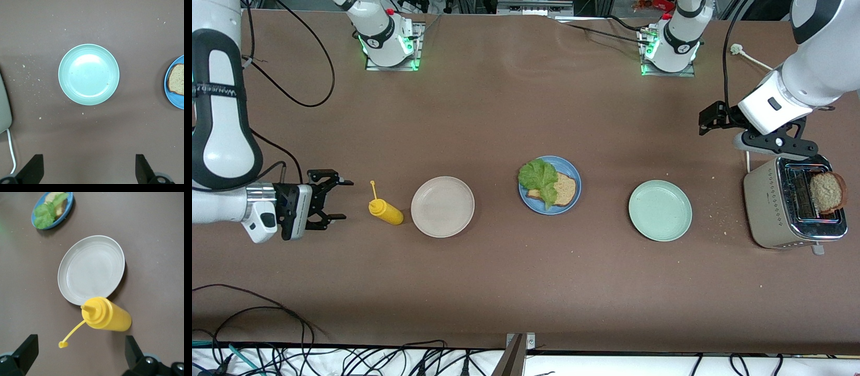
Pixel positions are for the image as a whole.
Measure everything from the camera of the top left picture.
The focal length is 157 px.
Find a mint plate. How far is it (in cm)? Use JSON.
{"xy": [89, 74], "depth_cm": 52.4}
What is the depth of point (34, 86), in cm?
52.5
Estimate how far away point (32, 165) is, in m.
0.127
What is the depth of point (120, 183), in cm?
62.0
